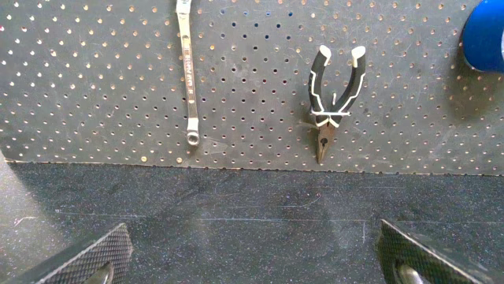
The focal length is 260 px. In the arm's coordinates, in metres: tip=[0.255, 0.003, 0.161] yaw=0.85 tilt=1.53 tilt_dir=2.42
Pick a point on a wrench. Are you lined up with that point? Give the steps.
Wrench: pixel (187, 72)
Where the gripper would land, going straight down: below the image
Offset right in the image ~ -0.088 m
Offset up in the image ~ 0.241 m
Image right, in the arm's axes = (cos(yaw), sin(yaw)) = (cos(0.85), sin(0.85)) = (0.660, 0.751)
Image up, in the arm's axes = (-sin(yaw), cos(yaw)) = (-0.751, 0.660)
Move = offset right * image right + offset up * image up = -0.088 * (0.660, 0.751) + 0.241 * (-0.751, 0.660) = (-0.239, 0.093) m
New position = tip + move = (0.255, 0.003) + (-0.239, 0.093) = (0.016, 0.096) m
Length of the move = sqrt((-0.239)**2 + 0.093**2) = 0.256 m
Lined up (within 0.02 m)? 0.256 >= 0.02, so no
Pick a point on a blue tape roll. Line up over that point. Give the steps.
Blue tape roll: pixel (484, 35)
Where the gripper would land, going straight down: below the image
Offset right in the image ~ 0.247 m
Offset up in the image ~ 0.254 m
Image right, in the arm's axes = (cos(yaw), sin(yaw)) = (cos(0.85), sin(0.85)) = (0.660, 0.751)
Image up, in the arm's axes = (-sin(yaw), cos(yaw)) = (-0.751, 0.660)
Move = offset right * image right + offset up * image up = 0.247 * (0.660, 0.751) + 0.254 * (-0.751, 0.660) = (-0.028, 0.353) m
New position = tip + move = (0.255, 0.003) + (-0.028, 0.353) = (0.227, 0.356) m
Length of the move = sqrt((-0.028)**2 + 0.353**2) = 0.354 m
Lined up to begin with (within 0.02 m)? 0.354 >= 0.02, so no
